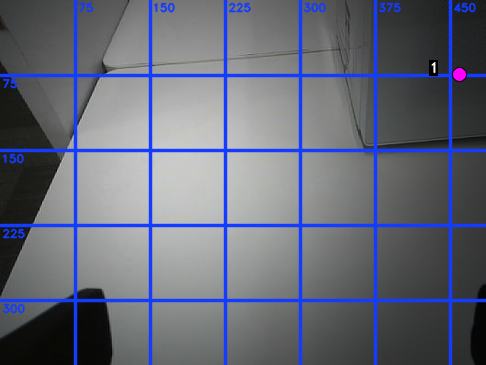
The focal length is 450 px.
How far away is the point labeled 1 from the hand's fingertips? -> 403 mm
